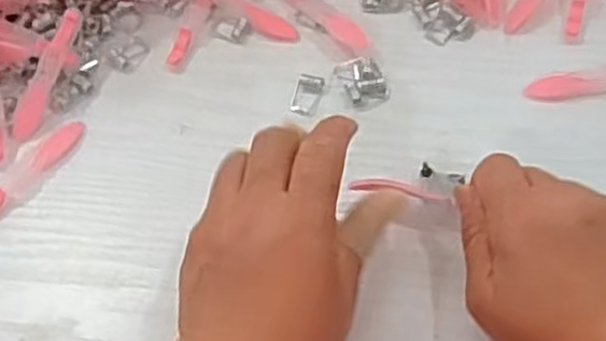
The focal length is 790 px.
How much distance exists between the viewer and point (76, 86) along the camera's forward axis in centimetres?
46.5

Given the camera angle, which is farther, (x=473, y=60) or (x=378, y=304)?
(x=473, y=60)

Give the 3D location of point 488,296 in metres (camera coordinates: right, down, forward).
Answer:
(0.081, 0.055, 0.342)

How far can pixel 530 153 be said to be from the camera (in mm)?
413

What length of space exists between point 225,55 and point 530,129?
0.598 ft

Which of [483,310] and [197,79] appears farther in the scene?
[197,79]

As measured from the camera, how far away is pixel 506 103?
43.1cm

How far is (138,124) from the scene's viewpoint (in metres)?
0.455

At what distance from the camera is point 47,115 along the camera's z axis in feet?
1.510

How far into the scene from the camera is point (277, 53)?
467 millimetres

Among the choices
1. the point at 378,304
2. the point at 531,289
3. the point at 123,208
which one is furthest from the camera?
the point at 123,208

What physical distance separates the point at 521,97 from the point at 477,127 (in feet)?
0.102

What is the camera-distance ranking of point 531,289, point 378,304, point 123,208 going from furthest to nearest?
point 123,208
point 378,304
point 531,289

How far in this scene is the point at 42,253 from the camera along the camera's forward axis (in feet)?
1.385

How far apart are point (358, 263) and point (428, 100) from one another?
127 mm

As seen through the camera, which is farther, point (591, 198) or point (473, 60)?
point (473, 60)

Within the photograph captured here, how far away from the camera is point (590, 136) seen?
41.1 centimetres

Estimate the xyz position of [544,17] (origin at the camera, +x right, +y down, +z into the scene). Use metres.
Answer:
(0.143, -0.090, 0.454)

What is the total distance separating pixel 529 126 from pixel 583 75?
4.2cm

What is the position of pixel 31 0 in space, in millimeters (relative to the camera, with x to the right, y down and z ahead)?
(-155, -98, 462)

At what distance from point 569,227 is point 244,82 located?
0.210m

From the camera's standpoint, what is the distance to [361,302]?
388mm

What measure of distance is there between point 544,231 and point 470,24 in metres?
0.167
